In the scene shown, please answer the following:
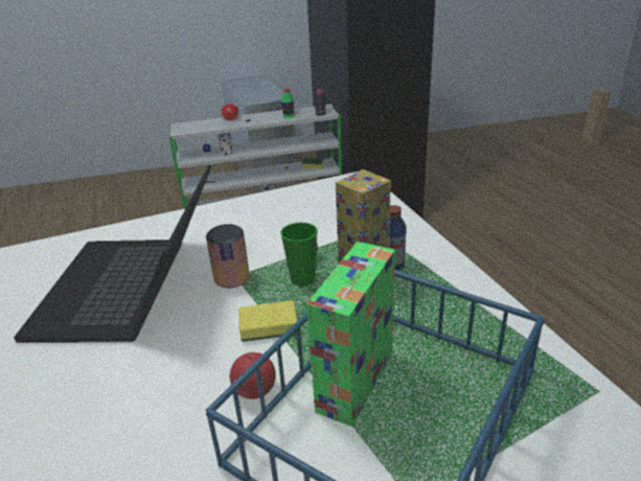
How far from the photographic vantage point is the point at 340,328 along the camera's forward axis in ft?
2.217

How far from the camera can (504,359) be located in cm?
85.0

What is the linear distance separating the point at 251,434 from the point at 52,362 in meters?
0.465

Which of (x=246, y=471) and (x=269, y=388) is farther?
(x=269, y=388)

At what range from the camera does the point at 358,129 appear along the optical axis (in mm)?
2552

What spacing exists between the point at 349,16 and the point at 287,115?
49.6 centimetres

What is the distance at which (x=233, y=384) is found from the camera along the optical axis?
69.6 cm

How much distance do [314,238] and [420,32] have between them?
5.813ft

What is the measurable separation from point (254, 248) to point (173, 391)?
16.49 inches

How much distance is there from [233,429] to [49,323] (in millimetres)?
522

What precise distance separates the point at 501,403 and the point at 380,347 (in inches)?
8.13

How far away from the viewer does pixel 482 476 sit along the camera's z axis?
67.9 cm

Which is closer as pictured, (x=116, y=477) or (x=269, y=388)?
(x=116, y=477)

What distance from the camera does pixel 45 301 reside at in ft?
3.379

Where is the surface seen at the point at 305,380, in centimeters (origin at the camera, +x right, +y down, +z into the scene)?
(-2.3, 21.9, 84.4)

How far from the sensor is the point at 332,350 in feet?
2.308

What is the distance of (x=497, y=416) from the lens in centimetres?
63.8

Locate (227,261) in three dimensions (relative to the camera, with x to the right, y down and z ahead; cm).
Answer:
(-17.8, 4.1, 102.1)

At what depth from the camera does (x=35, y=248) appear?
48.32 inches

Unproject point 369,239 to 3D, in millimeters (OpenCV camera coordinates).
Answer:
(89, -1, 983)
